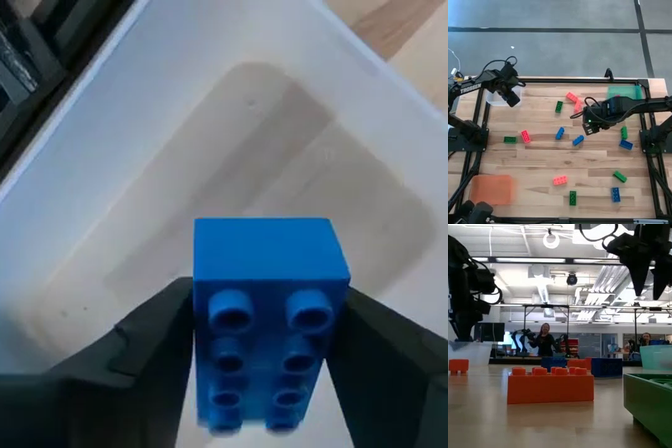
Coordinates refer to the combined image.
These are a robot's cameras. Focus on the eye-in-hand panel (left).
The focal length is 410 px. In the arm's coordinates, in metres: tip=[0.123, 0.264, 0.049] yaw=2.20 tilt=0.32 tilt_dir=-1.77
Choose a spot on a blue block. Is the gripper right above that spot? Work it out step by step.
Blue block: pixel (268, 311)
Spot straight below the gripper: (262, 298)
Gap right in the image ~ 0.004 m
Gap up in the image ~ 0.003 m
Image right, in the arm's axes = (cos(yaw), sin(yaw)) = (cos(2.20), sin(2.20)) = (-0.589, 0.808)
Image up, in the arm's axes = (-sin(yaw), cos(yaw)) = (-0.808, -0.589)
Move = gap right * image right + gap up * image up = 0.004 * (-0.589, 0.808) + 0.003 * (-0.808, -0.589) = (-0.005, 0.001) m
Target = tip + move = (0.123, 0.264) + (-0.005, 0.001) = (0.118, 0.265) m
Length of the move = sqrt((-0.005)**2 + 0.001**2) = 0.005 m
Lined up (within 0.02 m)? 0.005 < 0.02, so yes
